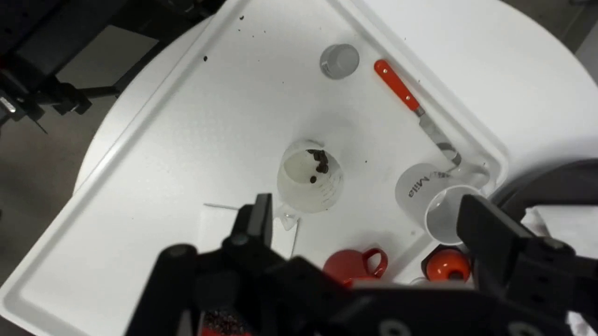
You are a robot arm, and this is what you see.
lens-to-surface at (17, 277) distance (millimetres) ... 503
the white tray at (187, 153) distance from lens (millimetres) ... 480
distance camera to the surface at (561, 192) (millimetres) ... 529
depth reading for the translucent jug at (311, 193) (millimetres) ... 479
closer to viewer the surface at (46, 163) vs the surface at (370, 304) ... surface at (370, 304)
